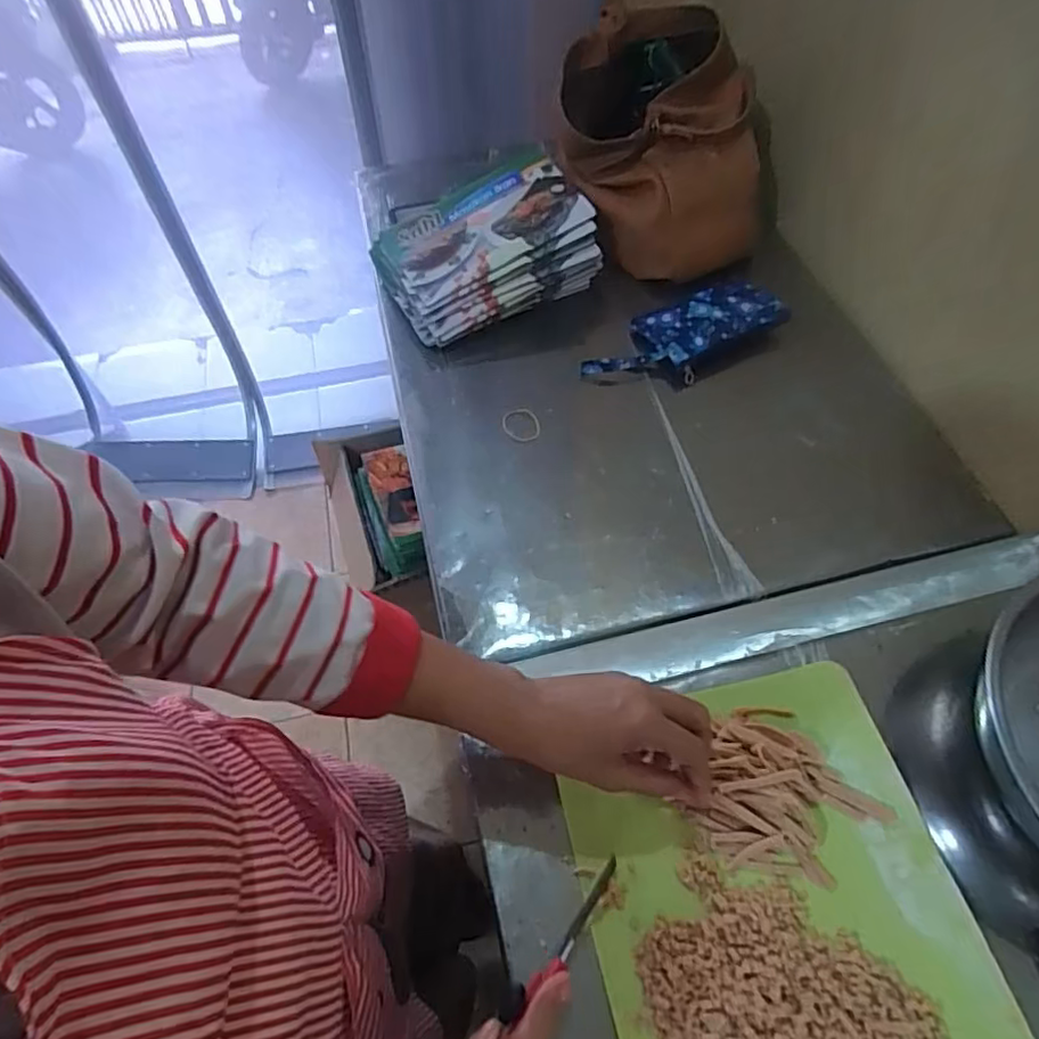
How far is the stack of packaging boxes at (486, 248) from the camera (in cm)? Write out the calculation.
Edges: (399, 309), (585, 196)
Real size ~ 30.3 cm
Apparent size = sqrt((585 - 399)**2 + (309 - 196)**2) = 218 px
Focal length ~ 650 px
Depth = focal length * real size / apparent size = 650 * 30.3 / 218 = 90.3 cm
